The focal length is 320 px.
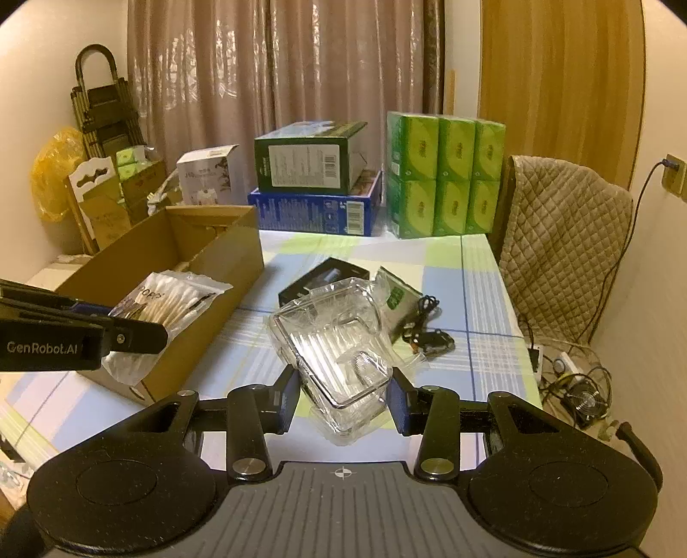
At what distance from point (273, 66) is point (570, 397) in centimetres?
181.7

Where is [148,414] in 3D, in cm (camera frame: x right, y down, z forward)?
(-5.3, 3.2, 7.2)

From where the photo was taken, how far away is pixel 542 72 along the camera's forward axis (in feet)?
1.685

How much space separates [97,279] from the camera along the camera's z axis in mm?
407

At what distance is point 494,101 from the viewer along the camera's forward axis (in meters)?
0.599

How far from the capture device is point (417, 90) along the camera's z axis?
1.233 metres

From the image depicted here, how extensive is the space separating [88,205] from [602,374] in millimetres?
2049

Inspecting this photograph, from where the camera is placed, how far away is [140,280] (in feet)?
1.677

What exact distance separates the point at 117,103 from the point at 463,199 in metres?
2.126

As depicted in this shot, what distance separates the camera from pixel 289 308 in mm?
155

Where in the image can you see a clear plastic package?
[339, 344]

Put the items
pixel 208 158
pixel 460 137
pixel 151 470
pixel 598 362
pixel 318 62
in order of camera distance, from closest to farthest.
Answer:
1. pixel 151 470
2. pixel 460 137
3. pixel 208 158
4. pixel 598 362
5. pixel 318 62

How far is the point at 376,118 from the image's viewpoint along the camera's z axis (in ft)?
4.593

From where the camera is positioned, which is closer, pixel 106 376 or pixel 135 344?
pixel 135 344

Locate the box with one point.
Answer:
[206, 275]

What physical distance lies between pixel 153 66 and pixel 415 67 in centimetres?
155.5

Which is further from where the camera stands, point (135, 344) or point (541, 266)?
point (541, 266)

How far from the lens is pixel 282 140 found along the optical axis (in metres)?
0.588

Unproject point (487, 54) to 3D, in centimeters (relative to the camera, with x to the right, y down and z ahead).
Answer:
(33.8, -56.6, 53.3)
